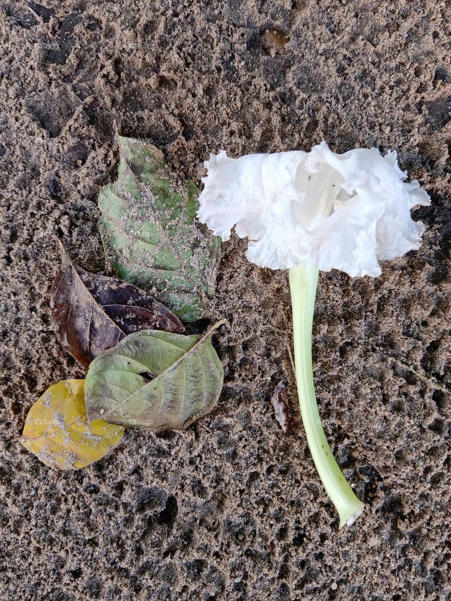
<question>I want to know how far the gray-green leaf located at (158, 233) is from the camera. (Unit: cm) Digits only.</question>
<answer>21.2</answer>
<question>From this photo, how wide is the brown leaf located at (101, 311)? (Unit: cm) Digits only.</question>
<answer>3.8</answer>
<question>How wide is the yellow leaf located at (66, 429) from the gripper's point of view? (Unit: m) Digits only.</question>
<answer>0.035</answer>
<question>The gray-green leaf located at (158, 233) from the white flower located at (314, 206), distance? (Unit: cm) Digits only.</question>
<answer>6.6</answer>
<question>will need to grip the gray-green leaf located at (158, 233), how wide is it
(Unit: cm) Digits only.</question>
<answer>4.4</answer>
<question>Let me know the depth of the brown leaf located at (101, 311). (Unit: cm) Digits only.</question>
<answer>20.9</answer>
